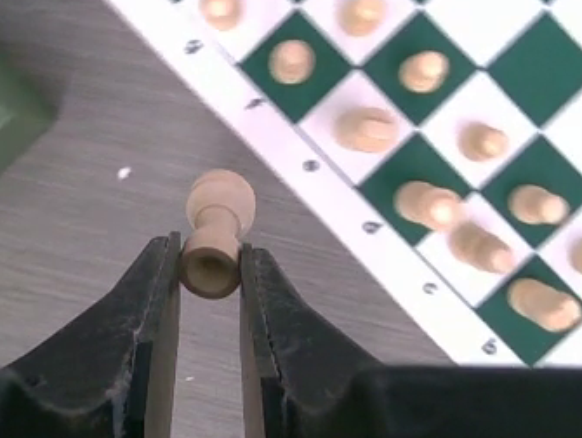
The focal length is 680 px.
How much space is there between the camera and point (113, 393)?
7.0 cm

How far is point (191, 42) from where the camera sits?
0.947ft

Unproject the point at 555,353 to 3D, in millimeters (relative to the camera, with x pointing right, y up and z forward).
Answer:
(114, -58, 311)

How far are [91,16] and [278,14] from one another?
0.082 m

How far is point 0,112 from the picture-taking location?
0.801 feet

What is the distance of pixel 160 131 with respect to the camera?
0.963 ft

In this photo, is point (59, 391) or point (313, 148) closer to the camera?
point (59, 391)

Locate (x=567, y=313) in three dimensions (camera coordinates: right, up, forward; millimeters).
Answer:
(112, -38, 293)

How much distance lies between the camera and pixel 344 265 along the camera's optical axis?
11.96 inches

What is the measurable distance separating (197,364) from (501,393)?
28.1 cm

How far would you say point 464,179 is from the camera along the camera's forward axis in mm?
300

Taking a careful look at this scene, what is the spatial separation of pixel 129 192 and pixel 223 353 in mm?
83

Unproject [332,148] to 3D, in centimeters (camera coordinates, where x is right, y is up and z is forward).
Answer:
(1.7, 3.1, 29.7)

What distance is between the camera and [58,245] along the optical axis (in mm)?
297

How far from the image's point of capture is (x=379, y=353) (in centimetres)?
30.9

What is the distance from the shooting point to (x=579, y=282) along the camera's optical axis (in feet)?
1.008

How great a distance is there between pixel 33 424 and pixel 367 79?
266 mm

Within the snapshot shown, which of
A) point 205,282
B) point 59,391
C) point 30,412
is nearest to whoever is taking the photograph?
point 30,412

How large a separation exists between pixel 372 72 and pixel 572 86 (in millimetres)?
84

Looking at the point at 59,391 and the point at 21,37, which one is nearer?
the point at 59,391

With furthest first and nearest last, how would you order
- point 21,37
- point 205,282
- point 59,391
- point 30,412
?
1. point 21,37
2. point 205,282
3. point 59,391
4. point 30,412

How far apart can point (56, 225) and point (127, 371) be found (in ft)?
0.767

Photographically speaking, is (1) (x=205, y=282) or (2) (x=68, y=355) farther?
(1) (x=205, y=282)
